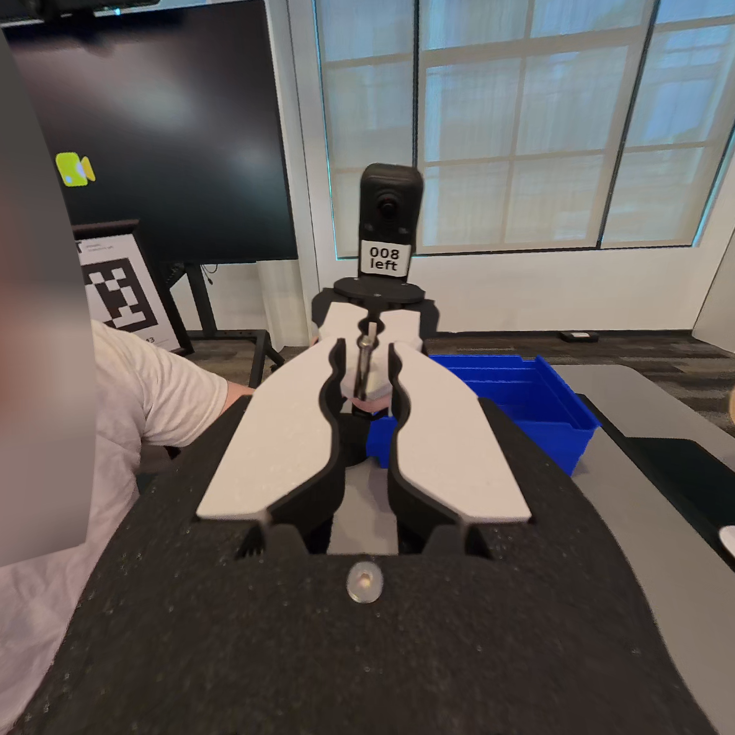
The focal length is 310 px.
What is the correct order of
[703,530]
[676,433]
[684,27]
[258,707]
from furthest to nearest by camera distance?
1. [684,27]
2. [676,433]
3. [703,530]
4. [258,707]

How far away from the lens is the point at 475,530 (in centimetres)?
6.1

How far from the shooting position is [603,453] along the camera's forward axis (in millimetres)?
470

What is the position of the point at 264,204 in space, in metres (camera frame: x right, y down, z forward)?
(-0.498, -0.787, 1.493)

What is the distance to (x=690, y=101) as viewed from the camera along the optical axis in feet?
7.158

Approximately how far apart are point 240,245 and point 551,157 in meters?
2.462

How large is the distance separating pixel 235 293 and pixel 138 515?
329.4 cm

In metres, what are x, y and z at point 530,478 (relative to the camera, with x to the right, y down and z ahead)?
(0.037, 0.025, 0.070)

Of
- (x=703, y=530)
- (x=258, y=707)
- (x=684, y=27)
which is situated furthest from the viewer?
(x=684, y=27)

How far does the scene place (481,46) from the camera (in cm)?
217.4

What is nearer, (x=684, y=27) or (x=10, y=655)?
(x=10, y=655)

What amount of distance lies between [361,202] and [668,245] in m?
3.520

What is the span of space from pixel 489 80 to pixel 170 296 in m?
2.808

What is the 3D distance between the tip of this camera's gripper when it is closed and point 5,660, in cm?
38.8

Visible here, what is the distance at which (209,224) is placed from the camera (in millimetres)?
1546

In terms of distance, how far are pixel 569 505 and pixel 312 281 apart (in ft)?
9.337

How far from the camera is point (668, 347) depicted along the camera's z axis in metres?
2.561

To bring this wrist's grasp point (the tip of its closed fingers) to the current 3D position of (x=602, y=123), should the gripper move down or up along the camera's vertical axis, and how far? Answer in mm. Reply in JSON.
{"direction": "up", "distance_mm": 1799}

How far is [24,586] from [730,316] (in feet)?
12.662

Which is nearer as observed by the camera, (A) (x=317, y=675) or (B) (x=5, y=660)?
(A) (x=317, y=675)

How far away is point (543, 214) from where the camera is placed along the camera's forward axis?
257.3cm

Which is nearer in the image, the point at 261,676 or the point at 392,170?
the point at 261,676

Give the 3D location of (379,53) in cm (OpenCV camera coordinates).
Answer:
(9.0, -228.3, 224.1)

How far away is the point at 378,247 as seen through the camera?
246 mm

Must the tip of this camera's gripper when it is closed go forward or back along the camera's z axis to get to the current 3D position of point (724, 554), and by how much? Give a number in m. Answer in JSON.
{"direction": "forward", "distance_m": 0.186}

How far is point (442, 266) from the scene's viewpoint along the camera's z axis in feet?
9.002

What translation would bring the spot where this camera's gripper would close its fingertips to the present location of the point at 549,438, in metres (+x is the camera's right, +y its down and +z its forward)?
(0.234, 0.101, 0.252)
